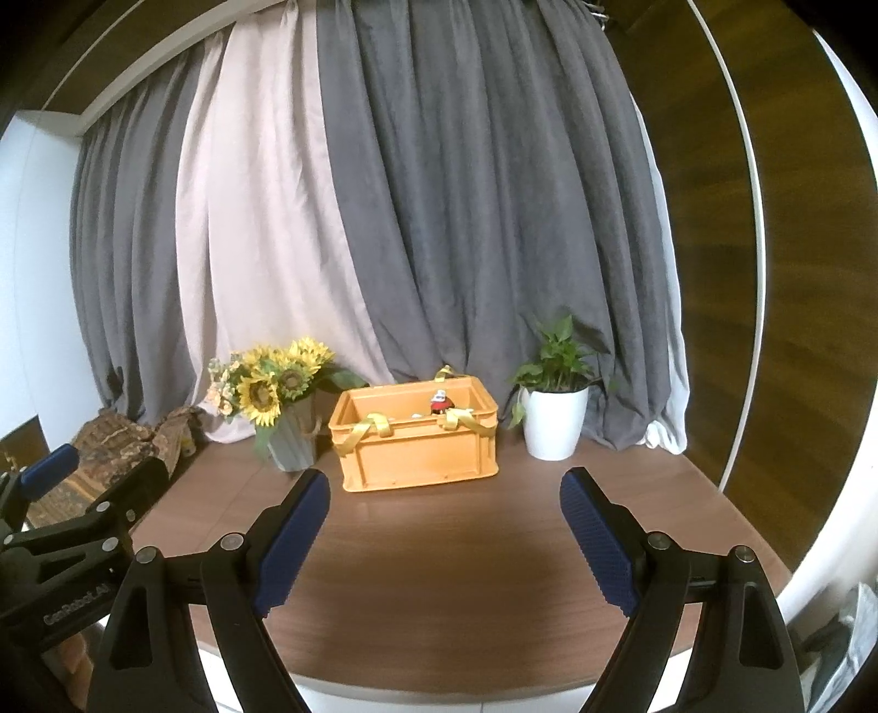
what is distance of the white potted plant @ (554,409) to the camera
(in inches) 23in
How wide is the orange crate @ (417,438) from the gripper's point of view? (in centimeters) 28cm
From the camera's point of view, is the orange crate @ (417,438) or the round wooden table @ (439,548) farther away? The orange crate
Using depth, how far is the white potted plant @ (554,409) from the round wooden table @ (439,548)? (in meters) 0.32m
